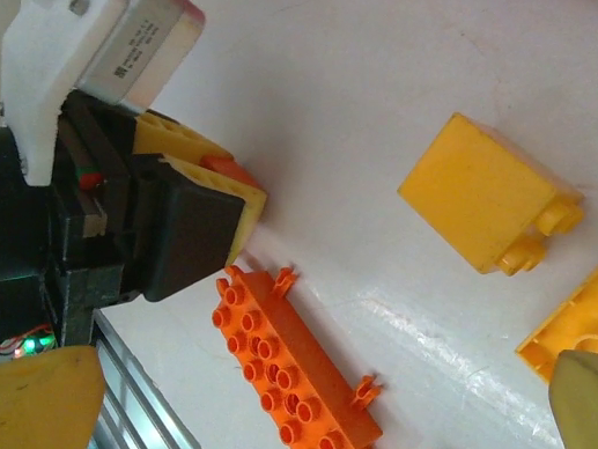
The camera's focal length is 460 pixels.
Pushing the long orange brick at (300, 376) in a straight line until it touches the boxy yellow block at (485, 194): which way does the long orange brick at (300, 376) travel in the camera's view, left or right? right
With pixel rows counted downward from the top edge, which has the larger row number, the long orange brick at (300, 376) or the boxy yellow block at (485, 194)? the long orange brick
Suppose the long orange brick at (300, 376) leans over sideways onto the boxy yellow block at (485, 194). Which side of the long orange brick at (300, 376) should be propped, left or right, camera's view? right
